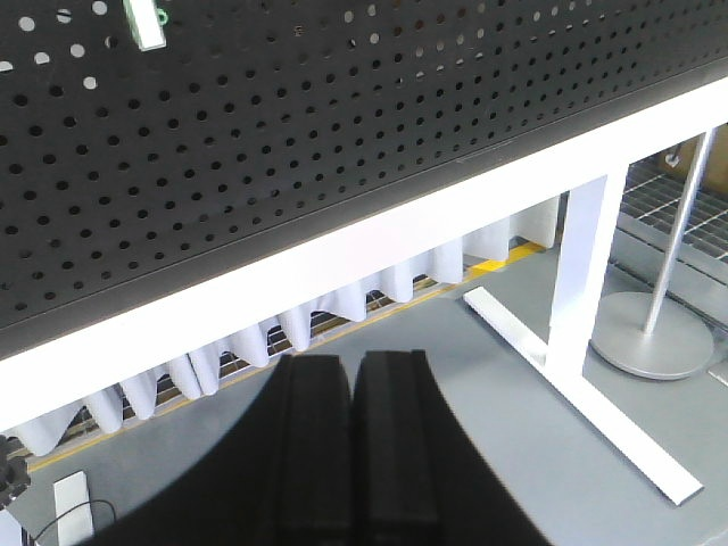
Does the camera see the point at (534, 274) from a shorter distance than the point at (490, 430)?
no
Please tell me the depth of the point at (387, 38) as seen from the camera.
Its depth is about 34 cm.
Estimate depth: the point at (514, 295).
Somewhere near 153 cm.
If you stretched a string from the point at (109, 463) straight to the point at (688, 189), how long would it be?
Around 131 cm.
Distance of the point at (109, 463) from the lens?
Its depth is about 123 cm.
